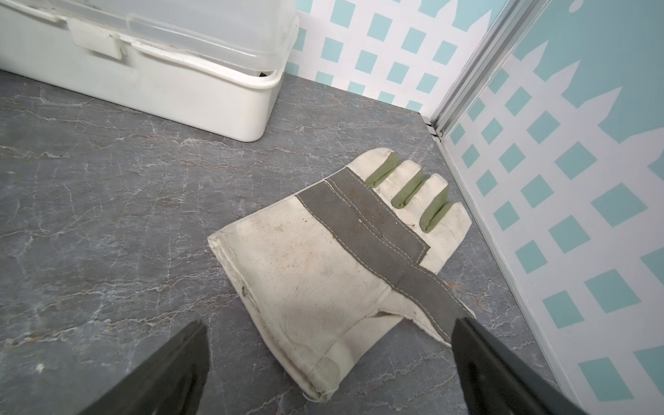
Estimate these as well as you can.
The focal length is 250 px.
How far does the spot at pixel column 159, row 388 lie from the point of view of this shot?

approx. 6.8 centimeters

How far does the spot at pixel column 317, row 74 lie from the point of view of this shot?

approx. 41.3 centimeters

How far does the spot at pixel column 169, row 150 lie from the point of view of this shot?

approx. 23.1 centimeters

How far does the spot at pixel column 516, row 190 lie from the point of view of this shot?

approx. 35.9 centimeters

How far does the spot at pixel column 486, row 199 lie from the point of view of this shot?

approx. 40.3 centimeters

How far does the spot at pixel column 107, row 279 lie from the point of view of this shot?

approx. 15.8 centimeters

